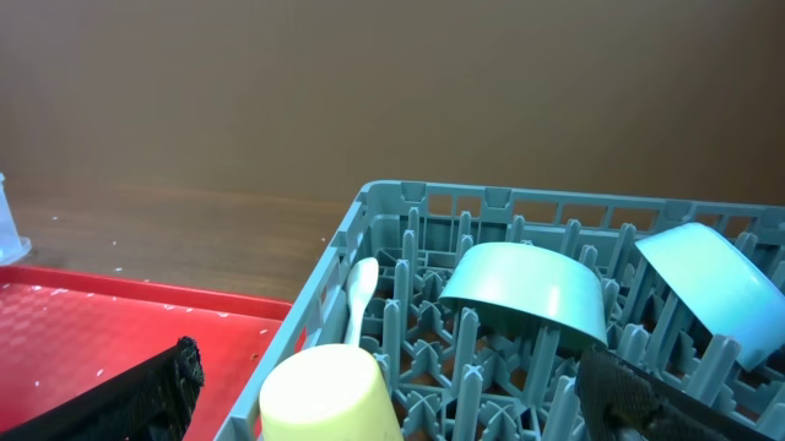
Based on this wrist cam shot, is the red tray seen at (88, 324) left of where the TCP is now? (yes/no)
Yes.
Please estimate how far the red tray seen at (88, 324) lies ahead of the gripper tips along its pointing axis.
It's 226 mm.
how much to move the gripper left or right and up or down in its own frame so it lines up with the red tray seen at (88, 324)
The gripper should go 288 mm left and 176 mm down.
